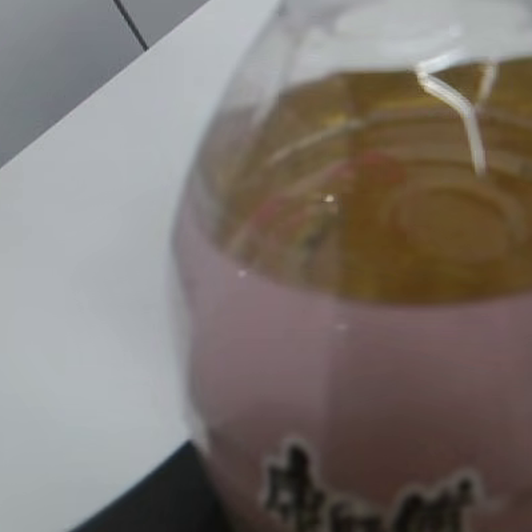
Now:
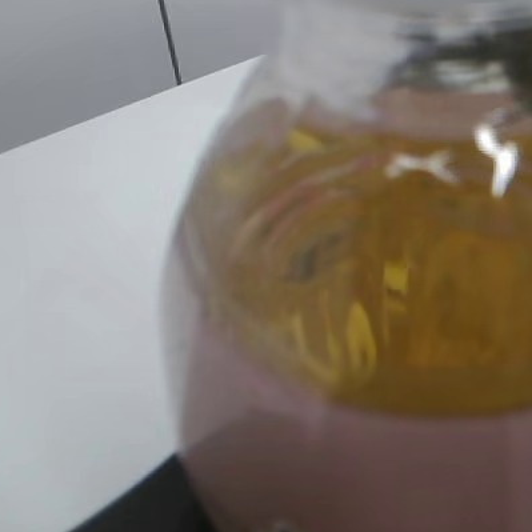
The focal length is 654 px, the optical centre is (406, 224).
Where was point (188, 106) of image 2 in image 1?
[163, 67]
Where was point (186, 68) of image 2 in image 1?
[152, 27]
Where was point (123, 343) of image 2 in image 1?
[169, 310]
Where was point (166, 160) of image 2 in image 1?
[157, 128]
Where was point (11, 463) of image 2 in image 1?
[105, 438]
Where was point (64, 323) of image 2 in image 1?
[113, 306]
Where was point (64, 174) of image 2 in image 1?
[70, 168]
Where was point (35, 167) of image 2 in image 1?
[42, 169]
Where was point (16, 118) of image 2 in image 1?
[11, 125]
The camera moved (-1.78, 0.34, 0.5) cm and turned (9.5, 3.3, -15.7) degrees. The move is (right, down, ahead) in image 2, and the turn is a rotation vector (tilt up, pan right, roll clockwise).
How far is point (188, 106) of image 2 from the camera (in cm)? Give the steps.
Same point in image 1: (163, 67)
Lens distortion: small
Without the rotation = (163, 67) rotated by (-9.5, -3.3, 15.7) degrees = (165, 111)
Disparity in x = 165 - 188 = -23 px
Pixels from centre = 165 - 406 = -241 px
Depth = (focal length · move right - pixels from centre · move ahead) / disparity = (654 · (-1.78) - (-241) · 0.5) / (-23) = (-1164.12 - (-120.5)) / (-23) = -1043.62 / (-23) = 45.4 cm
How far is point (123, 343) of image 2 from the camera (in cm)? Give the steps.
Same point in image 1: (169, 310)
Lens distortion: small
Without the rotation = (169, 310) rotated by (-9.5, -3.3, 15.7) degrees = (88, 348)
Disparity in x = 88 - 123 = -35 px
Pixels from centre = 88 - 406 = -318 px
Depth = (focal length · move right - pixels from centre · move ahead) / disparity = (654 · (-1.78) - (-318) · 0.5) / (-35) = (-1164.12 - (-159)) / (-35) = -1005.12 / (-35) = 28.7 cm
